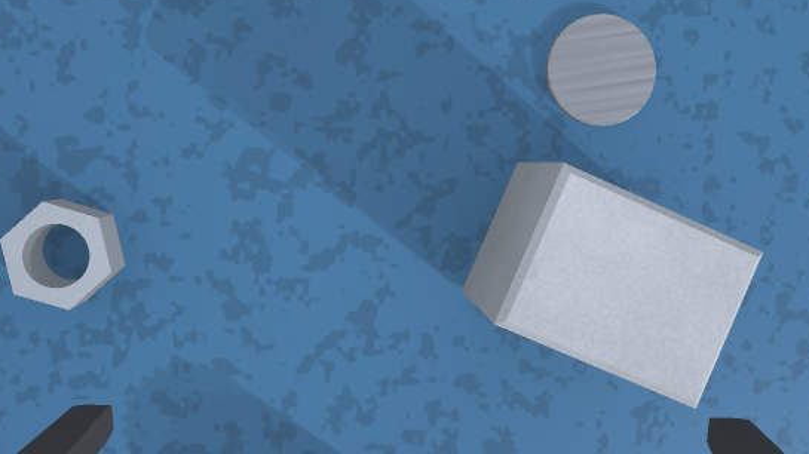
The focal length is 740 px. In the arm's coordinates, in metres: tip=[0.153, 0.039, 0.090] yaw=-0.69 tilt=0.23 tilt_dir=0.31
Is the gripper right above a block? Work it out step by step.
Block: pixel (610, 279)
Going straight down, the gripper lands at: (385, 347)
Offset right in the picture ≈ 0.037 m
Offset up in the picture ≈ 0.021 m
Picture right, in the arm's axes = (cos(yaw), sin(yaw)) = (cos(-0.69), sin(-0.69)) = (0.771, -0.637)
Picture up, in the arm's axes = (-sin(yaw), cos(yaw)) = (0.637, 0.771)
Move = offset right · picture right + offset up · picture up = 0.037 · (0.771, -0.637) + 0.021 · (0.637, 0.771) = (0.042, -0.007) m
New position = tip + move = (0.153, 0.039) + (0.042, -0.007) = (0.195, 0.032) m
Distance to move = √(0.042² + (-0.007)²) = 0.043 m
Lined up (within 0.02 m)? 0.043 ≥ 0.02, so no
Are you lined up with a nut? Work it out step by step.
Nut: pixel (33, 263)
Going straight down, the gripper lands at: (385, 347)
Offset right in the picture ≈ -0.072 m
Offset up in the picture ≈ 0.020 m
Picture right, in the arm's axes = (cos(yaw), sin(yaw)) = (cos(-0.69), sin(-0.69)) = (0.771, -0.637)
Picture up, in the arm's axes = (-sin(yaw), cos(yaw)) = (0.637, 0.771)
Move = offset right · picture right + offset up · picture up = -0.072 · (0.771, -0.637) + 0.020 · (0.637, 0.771) = (-0.043, 0.061) m
New position = tip + move = (0.153, 0.039) + (-0.043, 0.061) = (0.110, 0.100) m
Distance to move = √((-0.043)² + 0.061²) = 0.075 m
Lined up (within 0.02 m)? 0.075 ≥ 0.02, so no
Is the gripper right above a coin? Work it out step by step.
Coin: pixel (600, 70)
Going straight down, the gripper lands at: (385, 347)
Offset right in the picture ≈ 0.047 m
Offset up in the picture ≈ 0.062 m
Picture right, in the arm's axes = (cos(yaw), sin(yaw)) = (cos(-0.69), sin(-0.69)) = (0.771, -0.637)
Picture up, in the arm's axes = (-sin(yaw), cos(yaw)) = (0.637, 0.771)
Move = offset right · picture right + offset up · picture up = 0.047 · (0.771, -0.637) + 0.062 · (0.637, 0.771) = (0.076, 0.018) m
New position = tip + move = (0.153, 0.039) + (0.076, 0.018) = (0.229, 0.057) m
Distance to move = √(0.076² + 0.018²) = 0.078 m
Lined up (within 0.02 m)? 0.078 ≥ 0.02, so no
